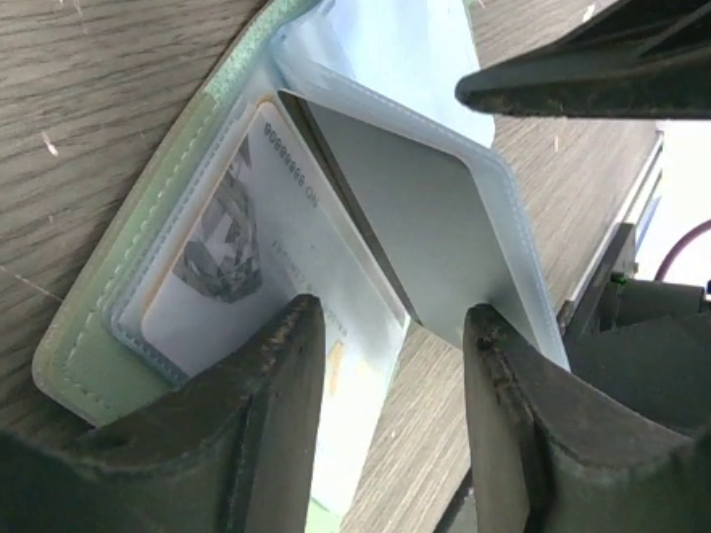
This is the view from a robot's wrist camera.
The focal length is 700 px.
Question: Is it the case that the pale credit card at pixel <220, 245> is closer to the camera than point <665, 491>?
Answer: Nope

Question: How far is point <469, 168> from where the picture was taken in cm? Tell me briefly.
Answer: Looks like 11.0 cm.

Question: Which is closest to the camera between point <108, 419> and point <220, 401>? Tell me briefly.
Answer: Point <220, 401>, it seems.

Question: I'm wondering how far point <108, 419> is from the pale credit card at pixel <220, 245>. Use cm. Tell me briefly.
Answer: Around 3.4 cm, point to point.

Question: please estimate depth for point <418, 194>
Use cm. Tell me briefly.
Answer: The depth is 12.9 cm.

